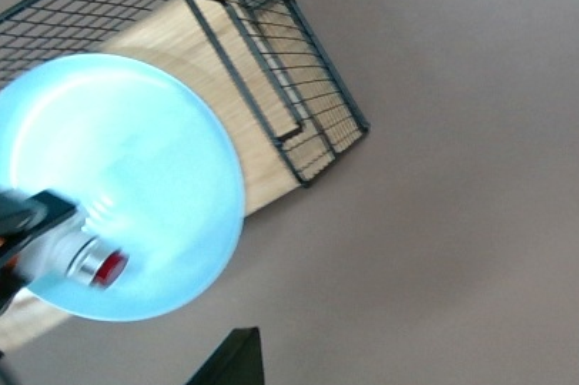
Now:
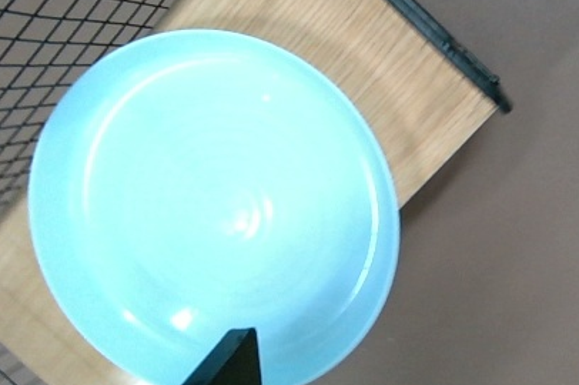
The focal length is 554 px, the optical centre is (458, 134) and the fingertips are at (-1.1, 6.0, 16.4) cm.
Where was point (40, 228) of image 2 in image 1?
out of view
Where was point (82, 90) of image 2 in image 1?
[15, 87]
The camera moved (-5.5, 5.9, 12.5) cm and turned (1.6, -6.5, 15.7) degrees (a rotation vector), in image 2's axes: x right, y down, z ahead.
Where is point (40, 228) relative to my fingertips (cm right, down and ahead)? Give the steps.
Same point in image 1: out of view, so can't triangulate
Estimated depth ≈ 26.5 cm
Right of the camera ≈ -20.3 cm
Down from the camera ≈ 4.6 cm
Offset = (right, down, depth) − fingertips = (-20.3, 4.6, 26.5) − (-1.1, 6.0, 16.4) = (-19.2, -1.4, 10.1) cm
If I closed now, would that point be between the fingertips? no
